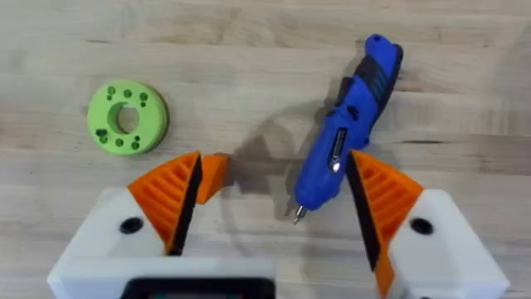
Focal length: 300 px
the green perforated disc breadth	9.1 centimetres.
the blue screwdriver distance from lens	32.1 centimetres.
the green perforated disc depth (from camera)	34.8 centimetres.
